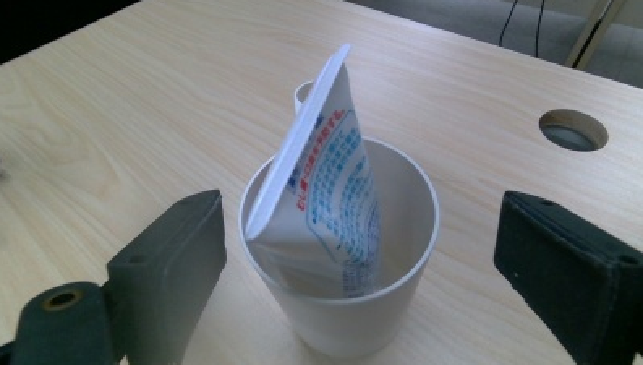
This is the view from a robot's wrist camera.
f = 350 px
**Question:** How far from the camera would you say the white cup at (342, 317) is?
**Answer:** The distance from the camera to the white cup at (342, 317) is 4.8 inches.

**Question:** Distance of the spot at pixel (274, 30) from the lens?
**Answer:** Along the camera's viewing axis, the spot at pixel (274, 30) is 16.5 inches out.

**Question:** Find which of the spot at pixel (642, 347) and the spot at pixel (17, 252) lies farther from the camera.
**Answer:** Depth comparison of the spot at pixel (642, 347) and the spot at pixel (17, 252): the farther is the spot at pixel (17, 252).

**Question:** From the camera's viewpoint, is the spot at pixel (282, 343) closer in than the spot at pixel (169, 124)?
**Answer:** Yes.

